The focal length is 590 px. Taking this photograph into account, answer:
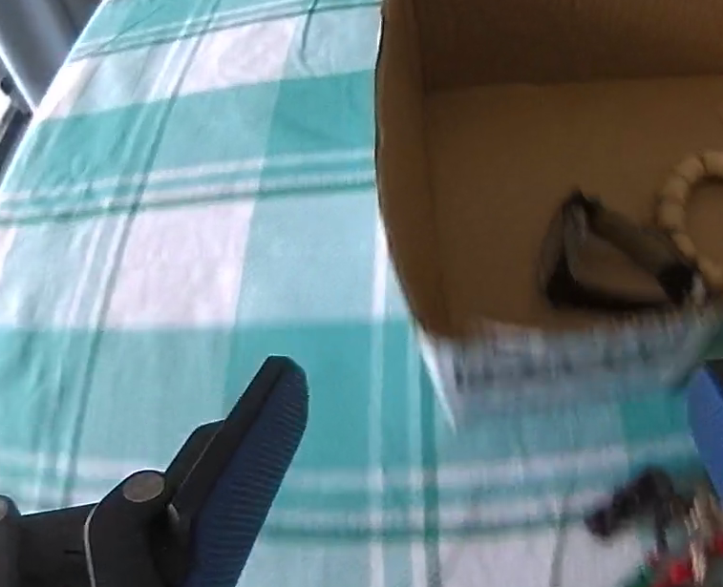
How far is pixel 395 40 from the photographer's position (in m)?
0.252

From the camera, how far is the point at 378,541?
218 millimetres

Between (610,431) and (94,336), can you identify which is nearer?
(610,431)

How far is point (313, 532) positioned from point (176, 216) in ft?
0.617

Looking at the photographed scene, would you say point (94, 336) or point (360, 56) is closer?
point (94, 336)

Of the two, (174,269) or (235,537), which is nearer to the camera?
(235,537)

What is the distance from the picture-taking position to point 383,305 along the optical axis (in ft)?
0.887

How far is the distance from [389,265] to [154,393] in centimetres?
13.0

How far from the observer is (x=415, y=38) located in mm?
287

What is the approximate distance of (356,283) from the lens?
0.279 m

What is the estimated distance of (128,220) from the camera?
33.0 centimetres

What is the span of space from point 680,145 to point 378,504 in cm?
23.9

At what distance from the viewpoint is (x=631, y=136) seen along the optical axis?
0.287m

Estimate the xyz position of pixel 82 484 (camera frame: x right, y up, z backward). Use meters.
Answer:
(-0.137, -0.093, -0.252)

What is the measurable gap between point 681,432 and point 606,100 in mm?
194

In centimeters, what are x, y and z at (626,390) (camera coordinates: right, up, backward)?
(9.8, -4.0, -20.7)

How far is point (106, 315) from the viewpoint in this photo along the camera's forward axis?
29.7 cm
